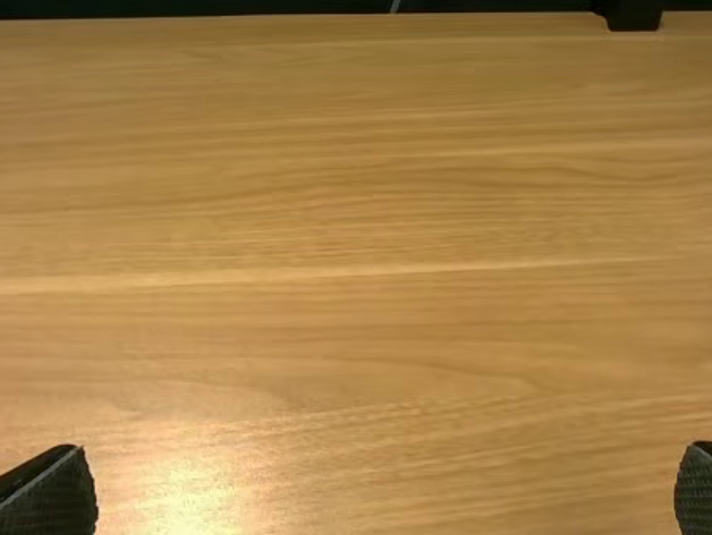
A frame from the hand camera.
Question: What's the camera's distance to point 215,350, in m?
Answer: around 0.277 meters

Question: Hey, which is nearer the camera, point 507,184 or point 619,483?
Answer: point 619,483

Question: What is the distance between the camera and point 5,216, in m?
Answer: around 0.351 meters

Question: How far does point 595,274 lie from the point of view of this shot, in m?
Answer: around 0.311 meters

Question: If I'm looking through this camera, how far away is point 445,368, in m?
Answer: around 0.267 meters

Question: Judging from the image, how far is point 503,276 from point 595,274, in m?
Answer: around 0.047 meters

Question: Guess how far point 503,276 is from the lens. Report lengths in m.
Answer: around 0.310 meters

